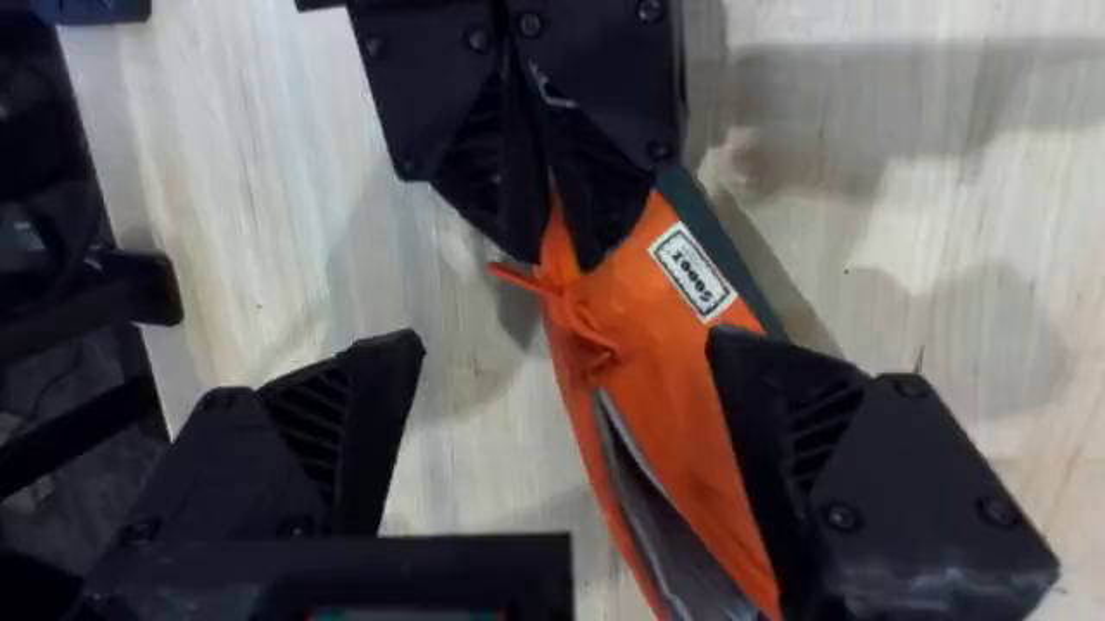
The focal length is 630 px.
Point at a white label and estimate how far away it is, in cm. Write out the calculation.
Pixel: (677, 252)
Edges: (663, 235), (722, 312)
Apparent size = sqrt((722 - 663)^2 + (312 - 235)^2) = 97 px
Actual size ≈ 3.7 cm
Depth = focal length * actual size / apparent size = 630 * 3.7 / 97 = 24.0 cm
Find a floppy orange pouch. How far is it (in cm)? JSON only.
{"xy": [634, 311], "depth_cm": 22.8}
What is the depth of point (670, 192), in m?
0.25
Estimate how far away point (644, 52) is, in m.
0.15
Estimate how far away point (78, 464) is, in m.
1.87
